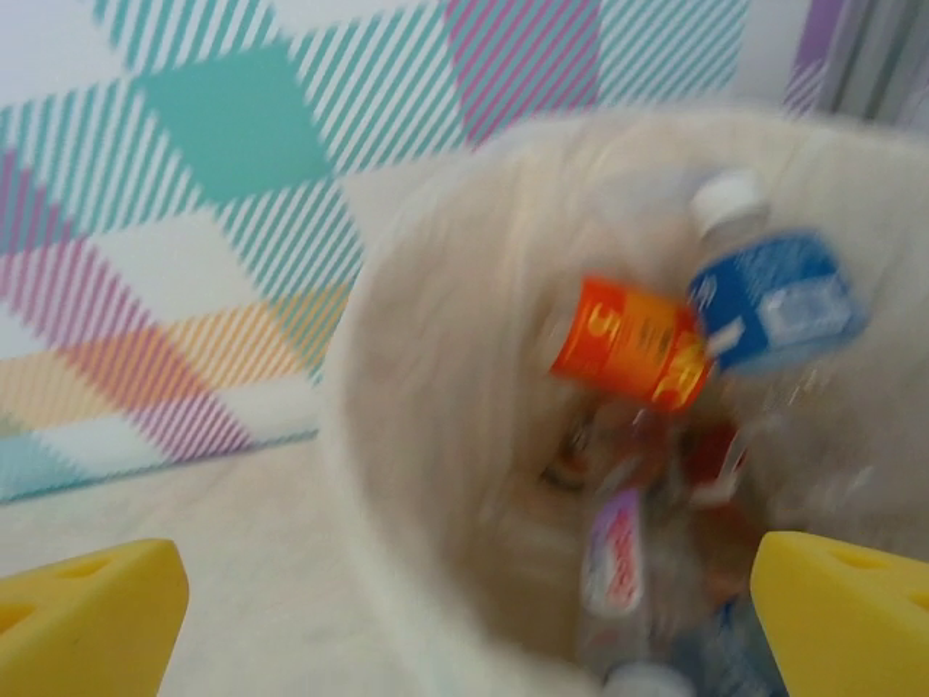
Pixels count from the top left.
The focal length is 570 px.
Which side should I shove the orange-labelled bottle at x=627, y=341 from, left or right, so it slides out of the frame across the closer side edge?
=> Left.
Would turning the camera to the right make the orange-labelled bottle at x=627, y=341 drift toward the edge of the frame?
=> No.
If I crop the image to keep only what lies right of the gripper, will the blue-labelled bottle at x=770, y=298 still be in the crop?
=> Yes.
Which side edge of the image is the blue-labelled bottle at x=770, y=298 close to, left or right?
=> Right.
